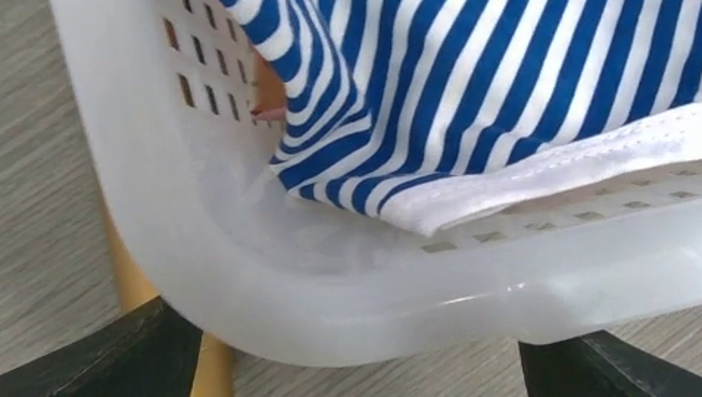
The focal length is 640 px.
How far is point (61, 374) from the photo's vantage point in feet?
0.307

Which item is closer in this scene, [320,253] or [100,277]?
[320,253]

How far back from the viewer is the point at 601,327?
114 mm

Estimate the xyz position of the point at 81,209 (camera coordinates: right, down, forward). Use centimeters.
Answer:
(-8.4, 0.4, 20.1)

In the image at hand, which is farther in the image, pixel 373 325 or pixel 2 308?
pixel 2 308

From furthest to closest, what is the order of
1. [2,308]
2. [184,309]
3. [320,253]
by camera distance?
[2,308]
[320,253]
[184,309]

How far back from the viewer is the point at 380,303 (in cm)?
10.9

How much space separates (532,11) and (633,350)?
92mm

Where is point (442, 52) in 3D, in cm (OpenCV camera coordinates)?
(2.2, -3.5, 15.5)

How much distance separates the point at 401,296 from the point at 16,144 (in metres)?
0.147

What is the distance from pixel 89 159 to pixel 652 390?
0.174 m

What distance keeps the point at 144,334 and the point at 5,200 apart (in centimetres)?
11.1

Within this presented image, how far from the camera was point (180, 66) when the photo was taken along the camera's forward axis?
116 mm

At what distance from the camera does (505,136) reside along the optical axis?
0.151 m

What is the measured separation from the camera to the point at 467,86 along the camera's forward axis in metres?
0.154

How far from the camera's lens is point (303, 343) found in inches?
4.23

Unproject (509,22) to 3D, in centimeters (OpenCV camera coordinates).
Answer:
(3.9, -4.3, 15.8)

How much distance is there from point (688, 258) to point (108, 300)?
0.542ft

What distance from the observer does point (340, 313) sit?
0.107 metres

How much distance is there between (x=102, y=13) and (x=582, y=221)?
9.1 cm

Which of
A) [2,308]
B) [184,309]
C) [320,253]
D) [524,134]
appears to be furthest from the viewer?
[2,308]

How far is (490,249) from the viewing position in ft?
0.378
